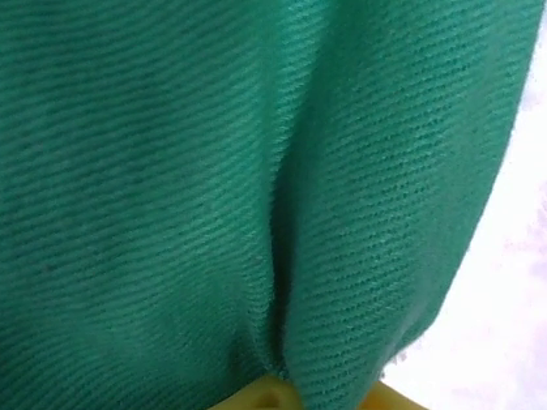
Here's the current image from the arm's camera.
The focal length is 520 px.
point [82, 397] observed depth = 3.6 in
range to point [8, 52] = 3.2 in
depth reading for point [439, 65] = 2.6 in
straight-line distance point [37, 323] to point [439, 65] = 2.9 in
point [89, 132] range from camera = 3.3 in
